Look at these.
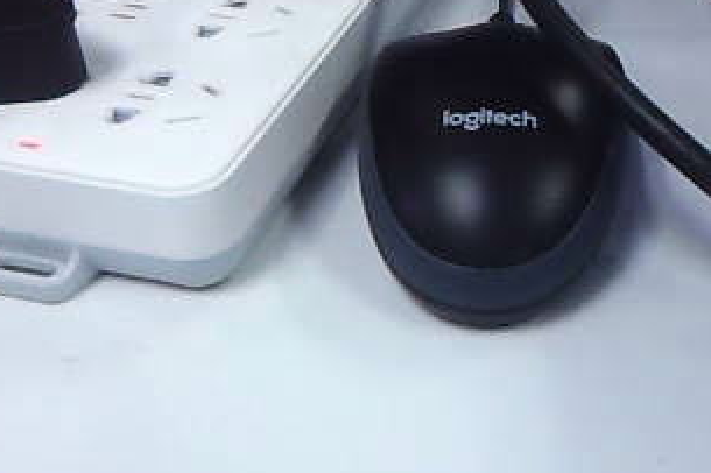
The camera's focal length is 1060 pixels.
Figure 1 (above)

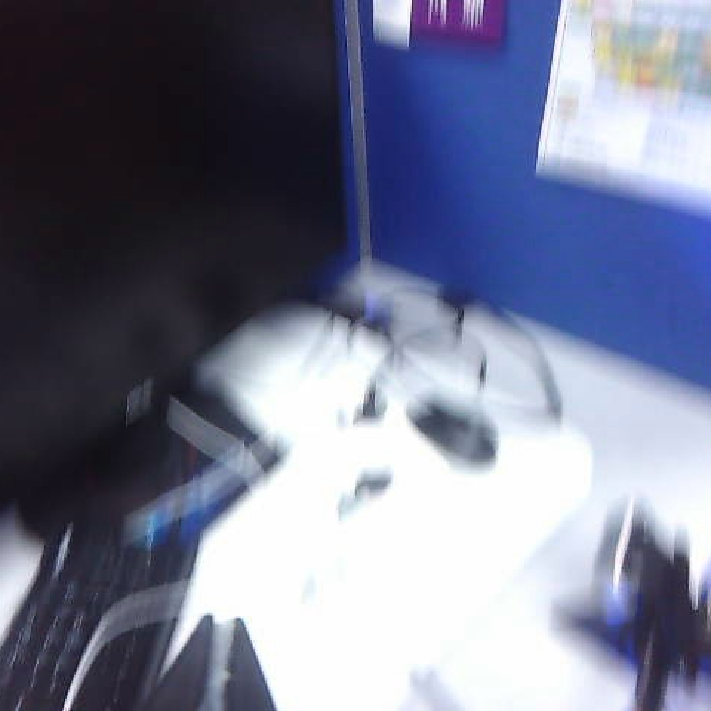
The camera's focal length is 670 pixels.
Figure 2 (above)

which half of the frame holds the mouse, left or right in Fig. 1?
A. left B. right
B
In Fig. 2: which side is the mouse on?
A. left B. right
B
